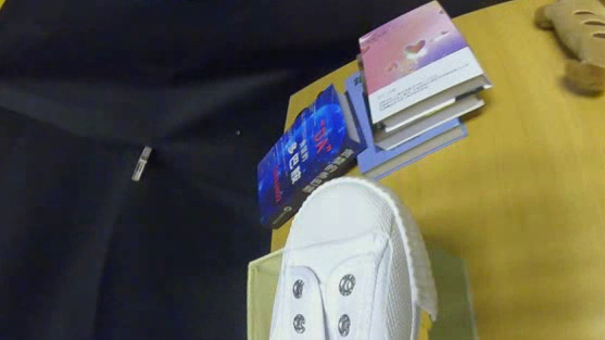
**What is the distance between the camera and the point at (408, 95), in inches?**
around 17.5 in

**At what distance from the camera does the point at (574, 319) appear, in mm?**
around 247 mm

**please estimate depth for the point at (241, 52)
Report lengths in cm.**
around 86.5 cm

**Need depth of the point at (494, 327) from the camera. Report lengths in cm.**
around 30.9 cm

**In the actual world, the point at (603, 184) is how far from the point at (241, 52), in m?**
around 0.827 m

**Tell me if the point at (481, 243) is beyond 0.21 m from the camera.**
yes

